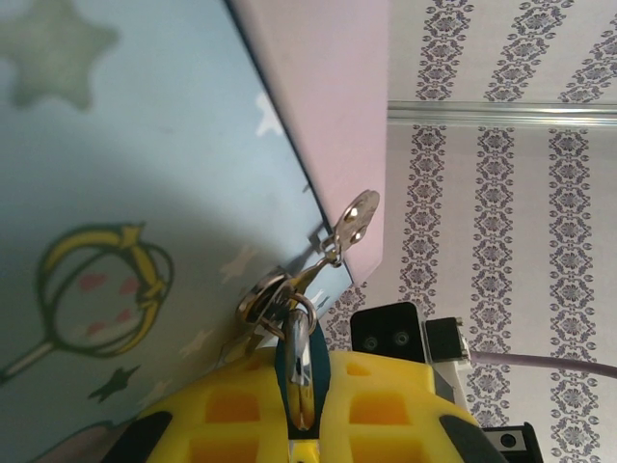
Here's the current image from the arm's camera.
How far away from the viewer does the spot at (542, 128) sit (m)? 0.772 m
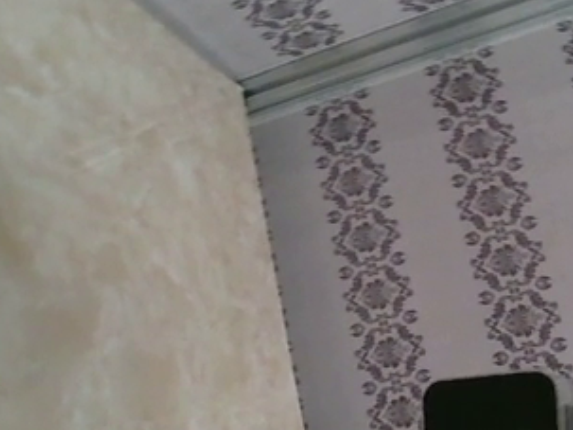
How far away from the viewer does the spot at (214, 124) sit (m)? 0.672 m
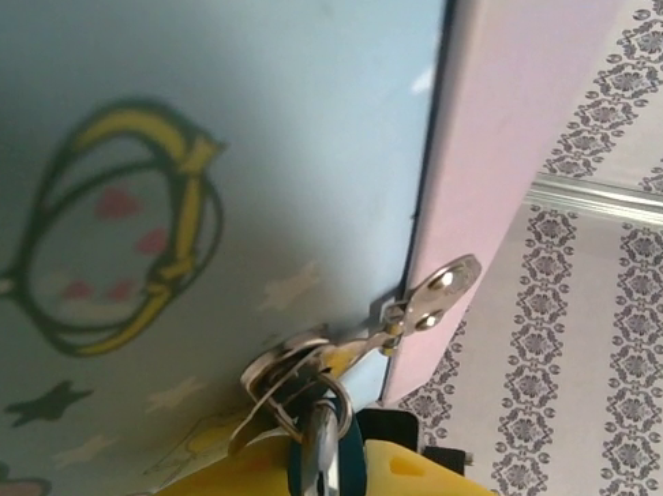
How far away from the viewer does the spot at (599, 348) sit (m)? 0.735 m
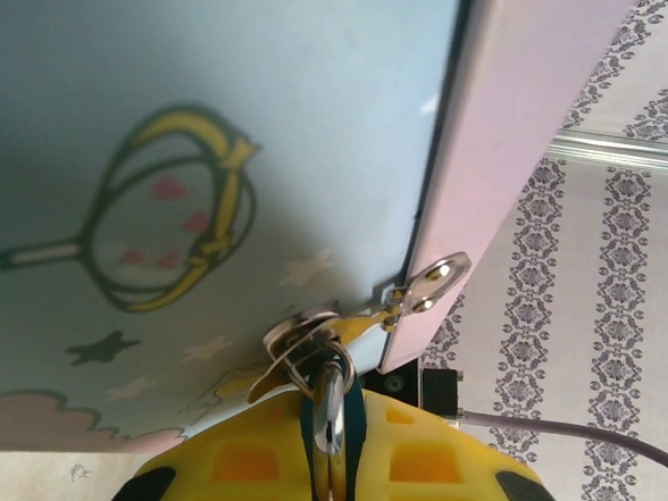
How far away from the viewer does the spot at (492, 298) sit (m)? 0.713 m
